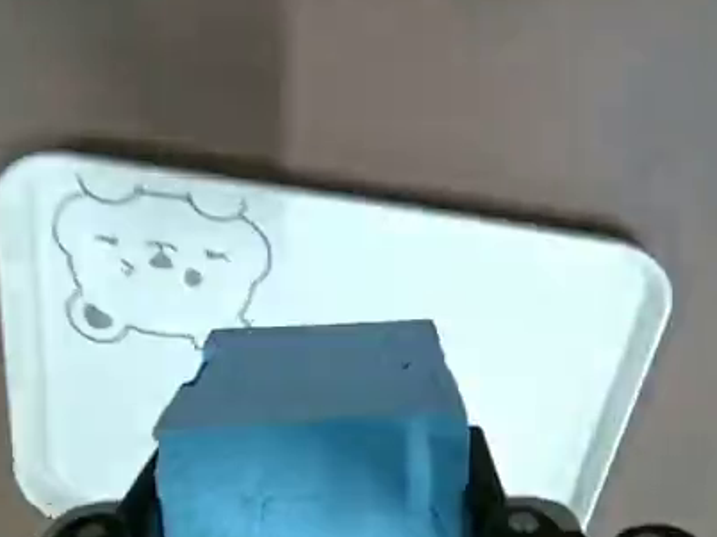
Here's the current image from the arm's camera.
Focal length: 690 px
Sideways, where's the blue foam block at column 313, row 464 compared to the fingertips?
0.001 m left
